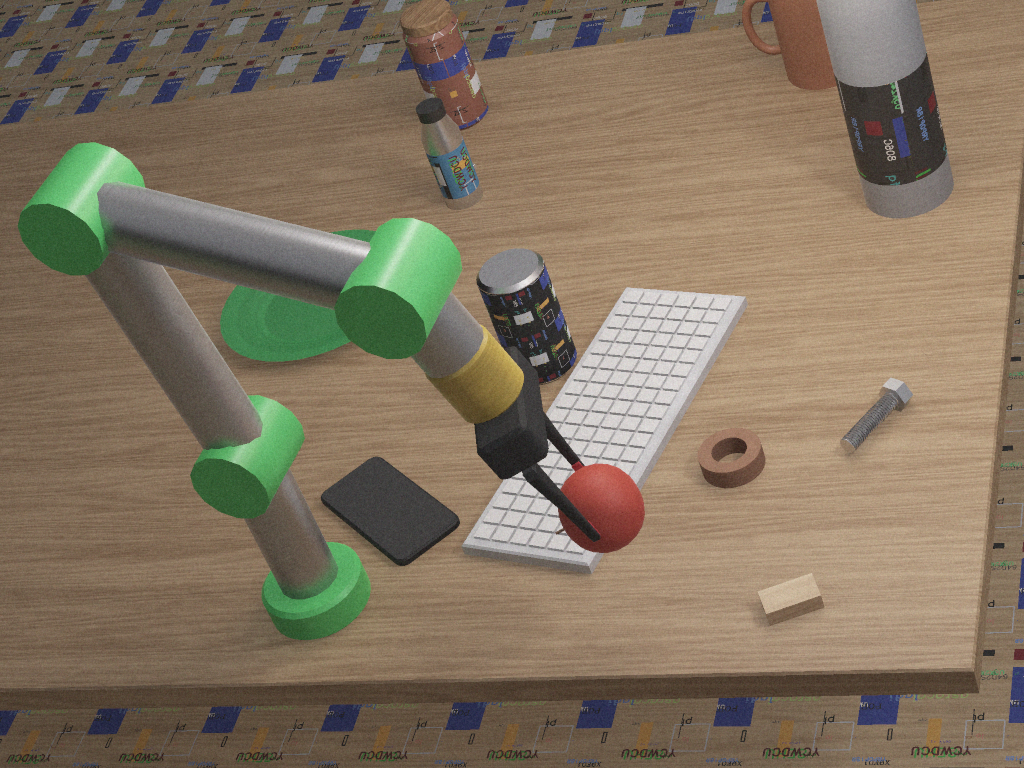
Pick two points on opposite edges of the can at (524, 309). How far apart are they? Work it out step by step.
Real size ≈ 13.3 cm
Edge pixels: (502, 252), (551, 381)
Size in pixels = √((551 - 502)² + (381 - 252)²) = 138 px
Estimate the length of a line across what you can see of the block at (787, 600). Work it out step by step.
Real size ≈ 4.6 cm
Edge pixels: (764, 608), (818, 590)
Size in pixels = √((818 - 764)² + (608 - 590)²) = 57 px
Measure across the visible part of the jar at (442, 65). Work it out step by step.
Real size ≈ 6.3 cm
Edge pixels: (417, 74), (470, 55)
Size in pixels = √((470 - 417)² + (74 - 55)²) = 56 px
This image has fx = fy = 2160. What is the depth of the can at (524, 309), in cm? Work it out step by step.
Depth = focal length · real size / size in pixels = 2160 · 13.3 / 138 = 208.2 cm
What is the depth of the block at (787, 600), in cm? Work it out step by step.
Depth = focal length · real size / size in pixels = 2160 · 4.6 / 57 = 174.3 cm
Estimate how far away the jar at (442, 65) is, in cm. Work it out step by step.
Depth = focal length · real size / size in pixels = 2160 · 6.3 / 56 = 243.0 cm
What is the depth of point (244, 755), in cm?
273.0
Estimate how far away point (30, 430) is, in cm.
226.6
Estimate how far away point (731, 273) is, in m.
2.111
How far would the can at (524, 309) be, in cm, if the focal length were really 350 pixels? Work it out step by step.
Depth = focal length · real size / size in pixels = 350 · 13.3 / 138 = 33.7 cm
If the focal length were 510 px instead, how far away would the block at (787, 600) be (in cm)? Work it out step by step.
Depth = focal length · real size / size in pixels = 510 · 4.6 / 57 = 41.2 cm
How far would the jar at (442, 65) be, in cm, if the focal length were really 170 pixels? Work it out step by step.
Depth = focal length · real size / size in pixels = 170 · 6.3 / 56 = 19.1 cm
